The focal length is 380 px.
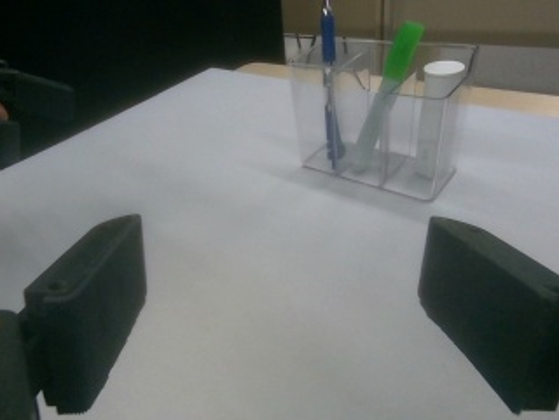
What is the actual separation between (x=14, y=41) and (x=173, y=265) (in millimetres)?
827

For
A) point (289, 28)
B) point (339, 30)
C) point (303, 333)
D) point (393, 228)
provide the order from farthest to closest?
point (289, 28), point (339, 30), point (393, 228), point (303, 333)

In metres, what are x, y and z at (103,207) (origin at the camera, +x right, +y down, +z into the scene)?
(-0.174, -0.003, 0.363)

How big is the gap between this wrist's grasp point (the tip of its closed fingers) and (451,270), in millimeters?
47

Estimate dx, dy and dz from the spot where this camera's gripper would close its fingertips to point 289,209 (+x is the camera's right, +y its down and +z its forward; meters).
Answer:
(0.008, -0.007, 0.212)

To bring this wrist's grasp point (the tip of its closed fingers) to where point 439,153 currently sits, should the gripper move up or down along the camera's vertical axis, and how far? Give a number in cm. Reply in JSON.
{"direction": "up", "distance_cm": 4.7}

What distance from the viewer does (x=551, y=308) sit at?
0.215ft

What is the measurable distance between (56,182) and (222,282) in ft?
0.897

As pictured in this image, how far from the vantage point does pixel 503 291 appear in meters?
0.074

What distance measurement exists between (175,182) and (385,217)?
0.680ft

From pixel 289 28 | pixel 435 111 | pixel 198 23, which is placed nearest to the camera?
pixel 435 111

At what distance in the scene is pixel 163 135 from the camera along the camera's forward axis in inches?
18.60

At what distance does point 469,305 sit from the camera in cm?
8.3

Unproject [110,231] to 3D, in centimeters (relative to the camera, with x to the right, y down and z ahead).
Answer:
(-3.7, 0.5, 8.0)

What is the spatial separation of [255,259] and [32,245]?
213mm

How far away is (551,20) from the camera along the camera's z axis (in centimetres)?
138.0

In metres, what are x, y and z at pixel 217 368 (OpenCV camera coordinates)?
(-0.036, 0.091, 0.217)

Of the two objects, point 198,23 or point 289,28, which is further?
point 289,28

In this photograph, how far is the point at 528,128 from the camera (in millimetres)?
373

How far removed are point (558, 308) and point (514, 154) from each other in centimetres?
32.5

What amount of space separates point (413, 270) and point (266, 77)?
0.418 m

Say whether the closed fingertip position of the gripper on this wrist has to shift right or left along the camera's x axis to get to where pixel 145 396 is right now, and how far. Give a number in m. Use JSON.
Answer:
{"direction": "left", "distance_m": 0.075}

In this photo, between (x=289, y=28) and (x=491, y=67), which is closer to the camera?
(x=289, y=28)

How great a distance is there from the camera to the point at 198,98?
0.553m

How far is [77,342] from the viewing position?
6.2 centimetres

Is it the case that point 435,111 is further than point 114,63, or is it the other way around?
point 114,63

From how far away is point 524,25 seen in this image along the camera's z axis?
1.430 meters
